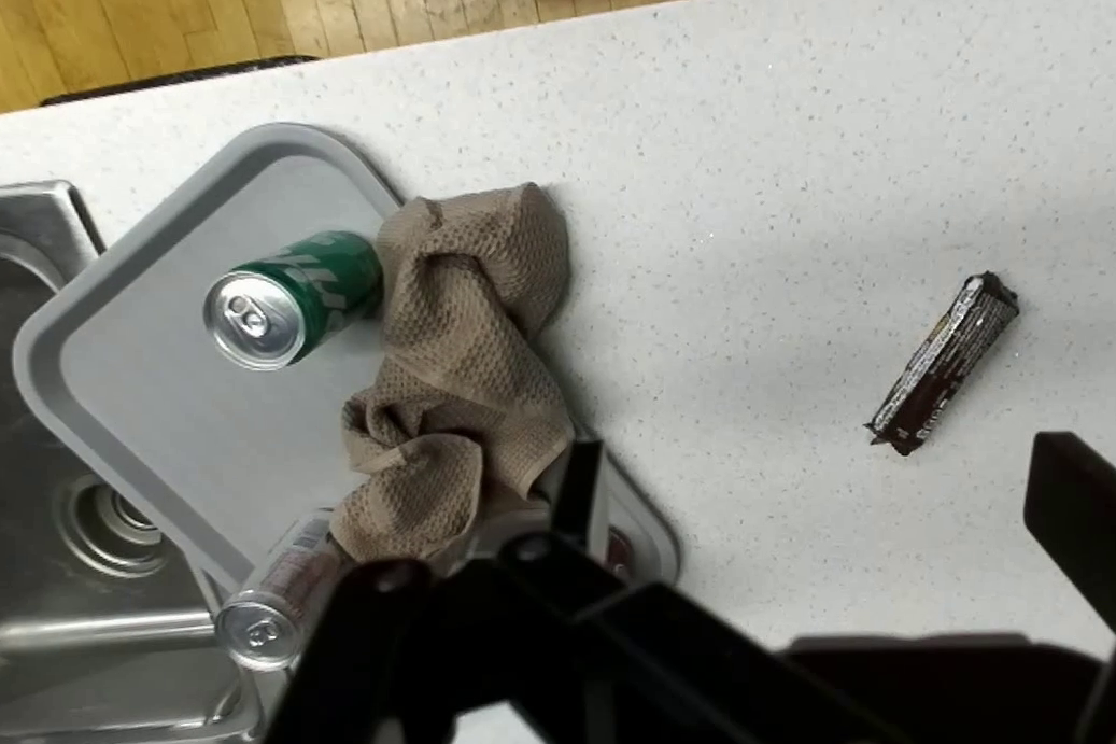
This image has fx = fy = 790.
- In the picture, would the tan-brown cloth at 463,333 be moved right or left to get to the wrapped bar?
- Right.
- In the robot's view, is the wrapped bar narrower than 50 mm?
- Yes.
